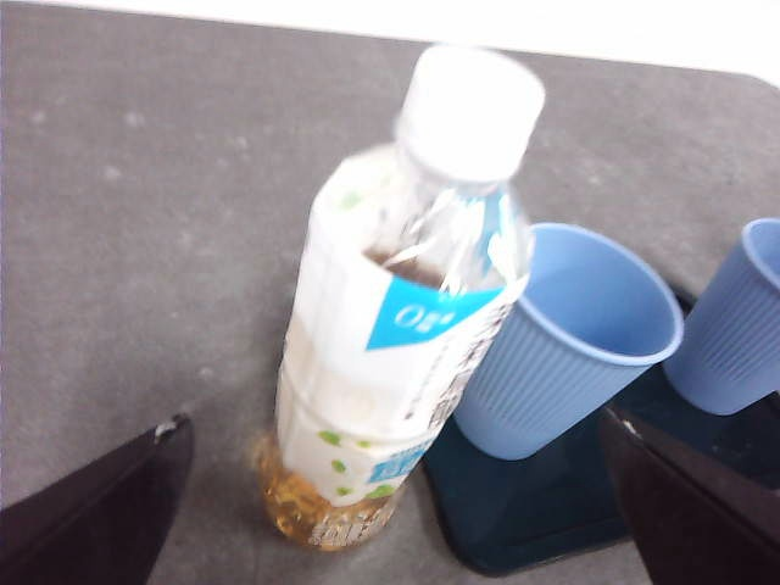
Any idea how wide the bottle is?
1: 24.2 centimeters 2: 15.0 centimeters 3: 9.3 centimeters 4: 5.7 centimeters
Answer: 4
